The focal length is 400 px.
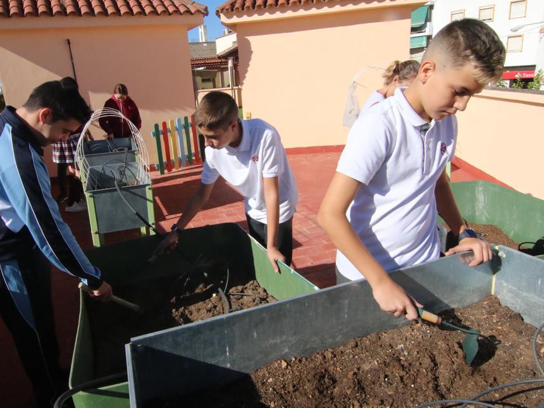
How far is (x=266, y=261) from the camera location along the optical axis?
216 centimetres

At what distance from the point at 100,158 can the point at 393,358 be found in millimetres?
4381

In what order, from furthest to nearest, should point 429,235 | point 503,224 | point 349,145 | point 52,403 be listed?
point 503,224, point 52,403, point 429,235, point 349,145

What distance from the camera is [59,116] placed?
1719mm

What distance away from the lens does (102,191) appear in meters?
3.40

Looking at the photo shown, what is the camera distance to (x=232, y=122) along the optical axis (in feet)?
6.48

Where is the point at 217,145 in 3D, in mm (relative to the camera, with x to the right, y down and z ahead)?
(-276, -294, 2006)

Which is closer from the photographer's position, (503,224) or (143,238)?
(143,238)

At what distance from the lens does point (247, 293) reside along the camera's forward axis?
2.33 m

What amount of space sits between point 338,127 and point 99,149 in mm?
5254

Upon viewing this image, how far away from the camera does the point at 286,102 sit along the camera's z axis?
28.7 ft

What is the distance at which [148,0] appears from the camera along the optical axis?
7651 mm

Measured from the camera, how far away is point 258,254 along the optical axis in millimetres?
2290

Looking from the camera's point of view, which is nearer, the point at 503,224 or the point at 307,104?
the point at 503,224

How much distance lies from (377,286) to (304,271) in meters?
2.65

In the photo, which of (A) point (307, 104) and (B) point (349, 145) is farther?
(A) point (307, 104)

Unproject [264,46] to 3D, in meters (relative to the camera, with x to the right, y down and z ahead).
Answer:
(-0.18, -3.29, 8.44)

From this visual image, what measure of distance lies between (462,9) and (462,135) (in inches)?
1377

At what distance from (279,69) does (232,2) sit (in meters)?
1.65

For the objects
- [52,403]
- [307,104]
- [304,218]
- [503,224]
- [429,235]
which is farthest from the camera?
[307,104]

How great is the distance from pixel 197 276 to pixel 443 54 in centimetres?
191

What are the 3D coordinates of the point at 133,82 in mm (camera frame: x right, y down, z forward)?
(-2685, -2344, 7597)

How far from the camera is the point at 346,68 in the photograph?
8584mm
